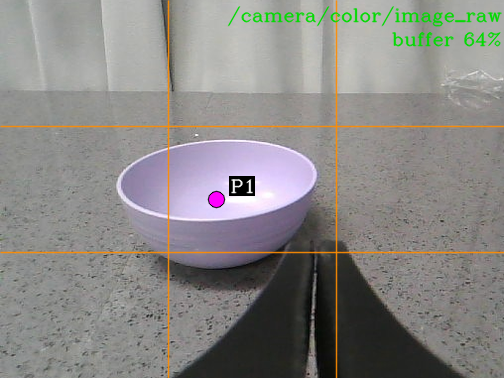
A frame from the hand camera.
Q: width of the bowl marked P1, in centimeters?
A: 11.4cm
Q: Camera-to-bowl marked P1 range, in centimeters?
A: 39.0cm
